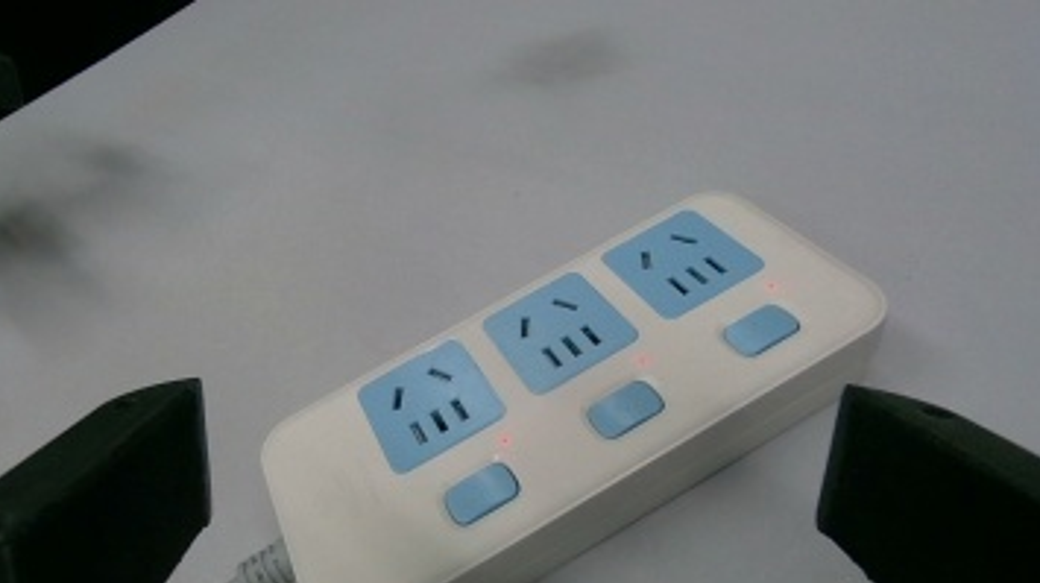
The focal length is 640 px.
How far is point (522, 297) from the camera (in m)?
0.195
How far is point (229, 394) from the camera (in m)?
0.245
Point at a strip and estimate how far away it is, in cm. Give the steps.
Pixel: (572, 396)
Edge pixels: (482, 311), (613, 529)
Apparent size = √((613 - 482)² + (529 - 311)²) = 254 px
True size ≈ 7.2 cm
Depth = focal length · true size / apparent size = 640 · 7.2 / 254 = 18.1 cm
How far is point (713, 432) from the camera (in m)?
0.155
